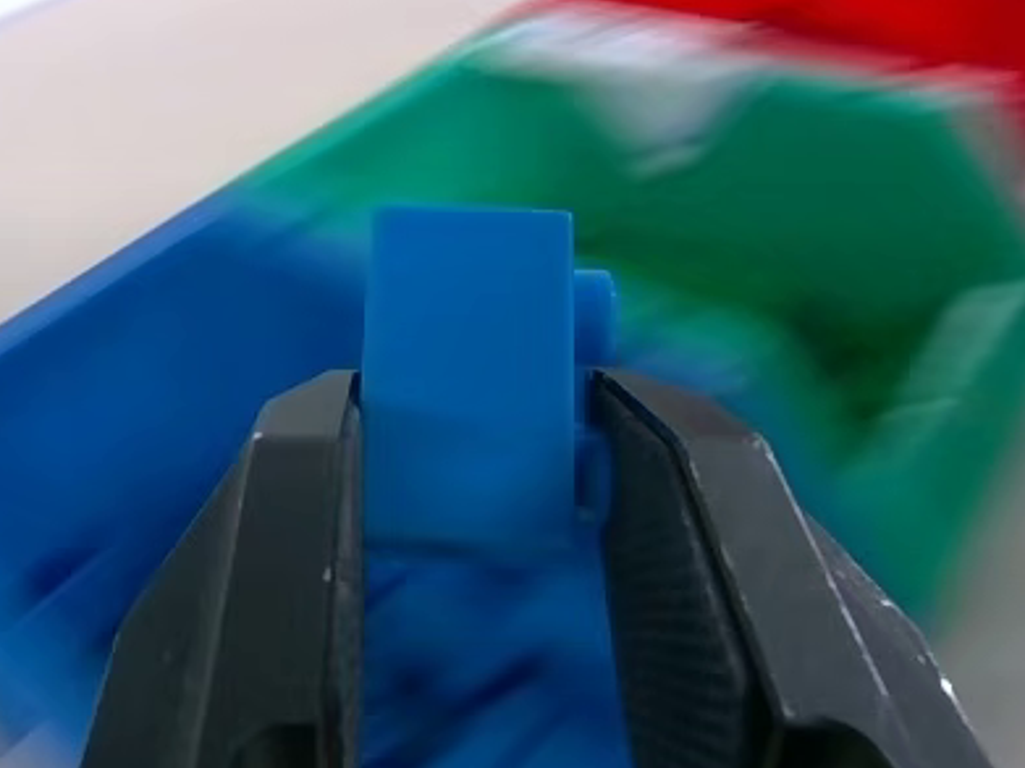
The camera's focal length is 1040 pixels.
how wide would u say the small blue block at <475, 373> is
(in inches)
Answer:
0.7 in.
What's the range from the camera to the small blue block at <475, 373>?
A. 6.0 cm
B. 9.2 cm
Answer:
B
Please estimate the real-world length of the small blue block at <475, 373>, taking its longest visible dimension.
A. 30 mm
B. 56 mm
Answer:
A
